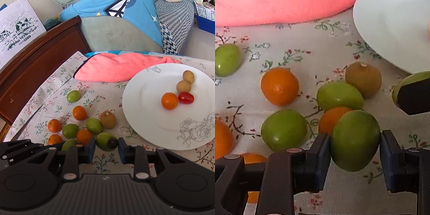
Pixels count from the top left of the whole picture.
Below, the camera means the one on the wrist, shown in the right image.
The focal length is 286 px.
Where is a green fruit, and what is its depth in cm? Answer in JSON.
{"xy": [355, 139], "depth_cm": 13.7}
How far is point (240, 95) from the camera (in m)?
0.24
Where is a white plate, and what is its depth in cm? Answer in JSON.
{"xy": [395, 19], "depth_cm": 32.4}
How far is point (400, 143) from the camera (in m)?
0.21
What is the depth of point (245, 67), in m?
0.27
